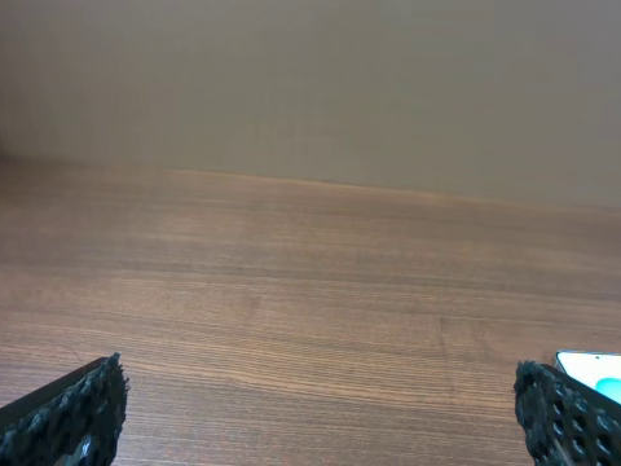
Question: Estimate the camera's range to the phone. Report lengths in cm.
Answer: 32.4

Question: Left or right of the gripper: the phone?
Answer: right

